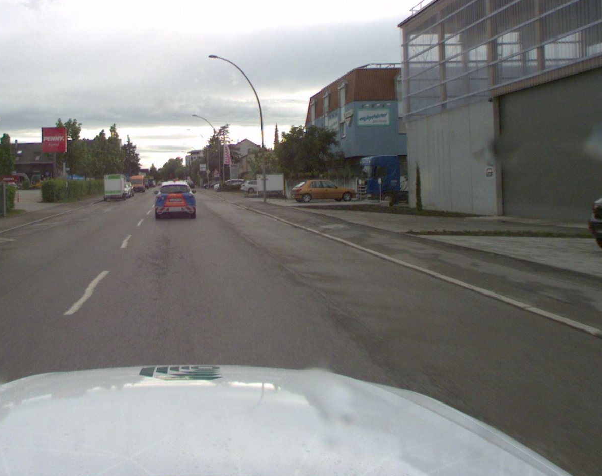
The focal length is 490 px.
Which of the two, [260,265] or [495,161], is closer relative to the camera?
[260,265]

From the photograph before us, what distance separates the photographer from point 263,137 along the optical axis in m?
33.0

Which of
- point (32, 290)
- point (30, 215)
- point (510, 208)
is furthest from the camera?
point (510, 208)

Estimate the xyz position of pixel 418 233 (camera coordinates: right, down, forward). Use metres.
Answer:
(2.90, -0.18, 14.30)

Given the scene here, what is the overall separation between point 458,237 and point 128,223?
10.9 m

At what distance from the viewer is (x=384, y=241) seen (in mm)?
12712

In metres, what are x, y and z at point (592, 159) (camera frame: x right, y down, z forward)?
(11.10, -3.24, 22.99)

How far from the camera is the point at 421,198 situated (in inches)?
1382

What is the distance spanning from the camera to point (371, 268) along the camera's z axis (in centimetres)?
927

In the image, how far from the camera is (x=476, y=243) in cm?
1220

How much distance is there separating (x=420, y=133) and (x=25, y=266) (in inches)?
1172

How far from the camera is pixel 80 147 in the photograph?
1663 inches

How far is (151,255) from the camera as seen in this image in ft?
32.3

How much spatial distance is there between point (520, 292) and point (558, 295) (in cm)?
39

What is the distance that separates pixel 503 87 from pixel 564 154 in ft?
15.0

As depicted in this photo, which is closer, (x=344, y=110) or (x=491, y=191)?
(x=491, y=191)

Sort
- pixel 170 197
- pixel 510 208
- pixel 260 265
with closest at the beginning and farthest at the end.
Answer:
pixel 260 265
pixel 170 197
pixel 510 208

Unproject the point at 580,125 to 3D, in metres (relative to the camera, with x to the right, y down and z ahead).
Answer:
(10.93, -4.68, 23.27)

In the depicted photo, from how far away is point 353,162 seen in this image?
1990 inches

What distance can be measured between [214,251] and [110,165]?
188 ft

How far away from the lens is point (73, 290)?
670 cm

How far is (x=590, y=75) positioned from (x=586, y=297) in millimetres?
18489

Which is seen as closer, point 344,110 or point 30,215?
point 30,215
